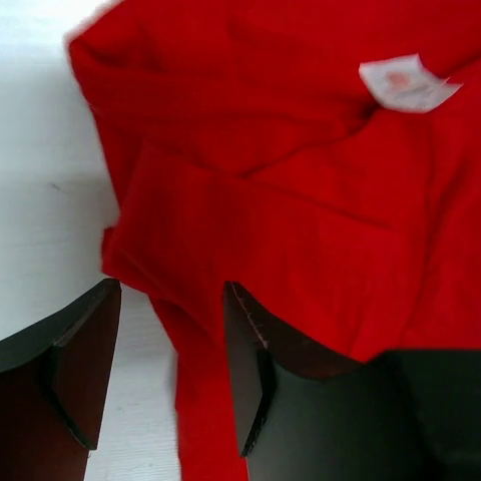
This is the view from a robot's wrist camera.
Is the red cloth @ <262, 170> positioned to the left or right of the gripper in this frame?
Right.
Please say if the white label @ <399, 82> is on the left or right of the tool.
Right.
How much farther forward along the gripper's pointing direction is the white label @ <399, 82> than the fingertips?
0.07 meters.
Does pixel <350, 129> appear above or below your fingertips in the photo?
Above.
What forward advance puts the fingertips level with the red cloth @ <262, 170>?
0.05 meters.
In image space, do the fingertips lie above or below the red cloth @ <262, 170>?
Below.
